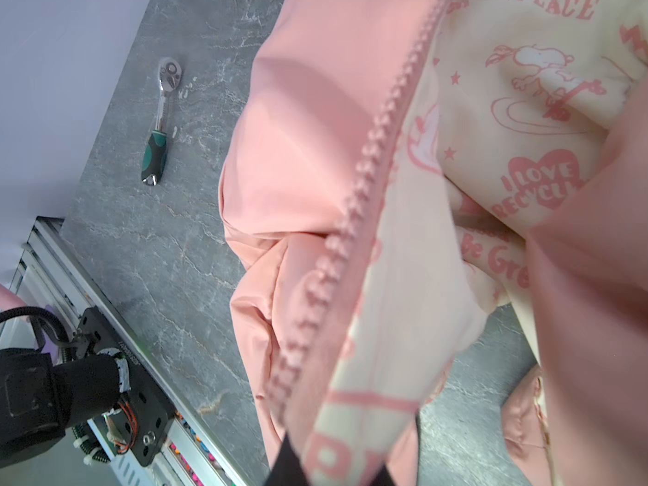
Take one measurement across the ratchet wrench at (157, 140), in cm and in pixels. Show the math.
Physical span ≈ 15.7 cm
Edge pixels: (150, 186), (172, 58)
Span in pixels = √((172 − 150)² + (186 − 58)²) = 130 px
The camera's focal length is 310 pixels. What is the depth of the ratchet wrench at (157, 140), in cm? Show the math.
Distance from the camera = focal length × physical span / span in pixels = 310 × 15.7 / 130 = 37.4 cm
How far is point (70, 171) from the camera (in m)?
0.51
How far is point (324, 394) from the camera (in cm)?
6.8
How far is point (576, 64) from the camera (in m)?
0.17
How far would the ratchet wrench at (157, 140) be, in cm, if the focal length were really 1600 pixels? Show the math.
Distance from the camera = focal length × physical span / span in pixels = 1600 × 15.7 / 130 = 193.2 cm
